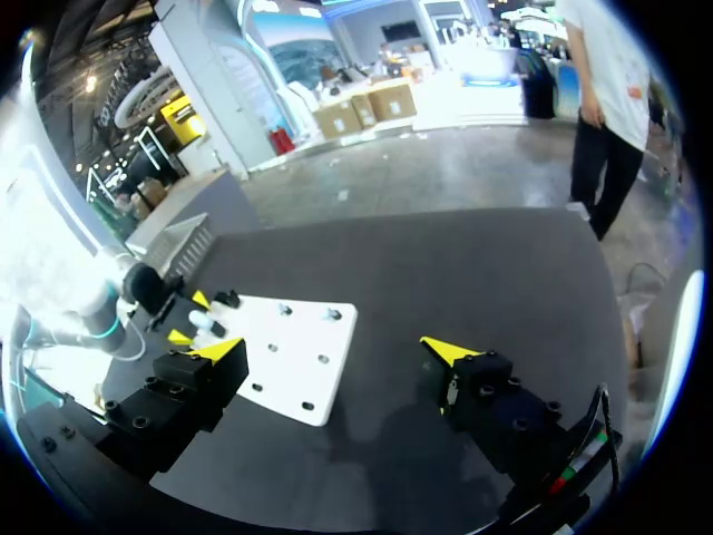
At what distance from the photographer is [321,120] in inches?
105.75

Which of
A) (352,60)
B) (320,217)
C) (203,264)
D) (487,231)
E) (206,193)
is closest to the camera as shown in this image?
(487,231)

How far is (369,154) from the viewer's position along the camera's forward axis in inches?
92.45

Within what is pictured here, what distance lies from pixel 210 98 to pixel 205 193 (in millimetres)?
2544

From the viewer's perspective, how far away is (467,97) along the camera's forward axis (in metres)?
2.370

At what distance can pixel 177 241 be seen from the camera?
731 mm

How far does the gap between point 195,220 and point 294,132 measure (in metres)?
3.301

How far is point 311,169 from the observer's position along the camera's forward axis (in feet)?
8.576

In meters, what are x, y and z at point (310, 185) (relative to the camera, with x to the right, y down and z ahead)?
(-0.331, -0.769, 2.345)

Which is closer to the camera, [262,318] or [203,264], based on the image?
[262,318]

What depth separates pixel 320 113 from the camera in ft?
8.530

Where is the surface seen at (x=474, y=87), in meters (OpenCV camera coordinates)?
(2.175, -2.854, 2.657)

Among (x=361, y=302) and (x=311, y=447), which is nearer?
(x=311, y=447)

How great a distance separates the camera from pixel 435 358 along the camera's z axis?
85mm

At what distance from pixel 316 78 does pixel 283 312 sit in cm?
469.9

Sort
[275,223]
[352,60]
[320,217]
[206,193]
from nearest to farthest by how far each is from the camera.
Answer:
[206,193] < [320,217] < [275,223] < [352,60]

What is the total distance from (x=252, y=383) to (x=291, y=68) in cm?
463.2

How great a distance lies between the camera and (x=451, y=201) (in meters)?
1.415

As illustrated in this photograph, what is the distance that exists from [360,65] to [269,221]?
402.8cm

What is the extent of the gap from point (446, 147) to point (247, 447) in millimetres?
2394

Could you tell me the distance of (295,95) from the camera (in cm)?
276.6

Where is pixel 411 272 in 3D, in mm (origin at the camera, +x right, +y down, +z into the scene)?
(94, 17, 310)

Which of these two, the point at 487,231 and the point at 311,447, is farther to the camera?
the point at 487,231
